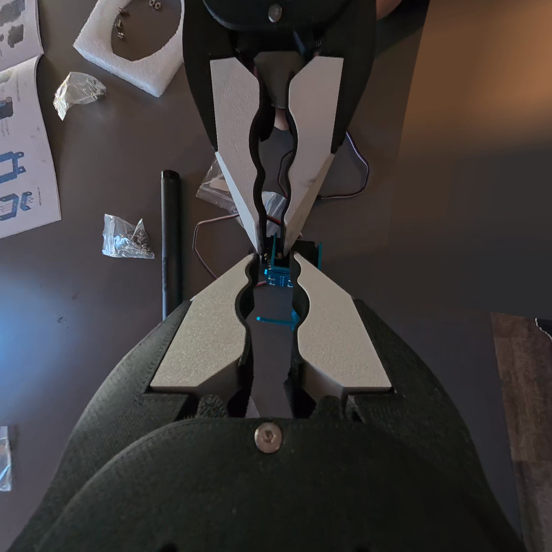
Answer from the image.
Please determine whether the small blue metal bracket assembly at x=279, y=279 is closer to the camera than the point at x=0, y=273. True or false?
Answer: True.
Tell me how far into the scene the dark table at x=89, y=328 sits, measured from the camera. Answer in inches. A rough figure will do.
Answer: Approximately 9 inches.
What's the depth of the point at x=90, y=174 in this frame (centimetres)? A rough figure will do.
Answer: About 25 centimetres from the camera.
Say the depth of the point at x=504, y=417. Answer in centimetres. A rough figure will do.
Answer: Around 17 centimetres.
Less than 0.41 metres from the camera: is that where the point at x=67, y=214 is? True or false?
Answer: True.
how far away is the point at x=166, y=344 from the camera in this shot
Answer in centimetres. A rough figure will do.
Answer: About 8 centimetres from the camera.
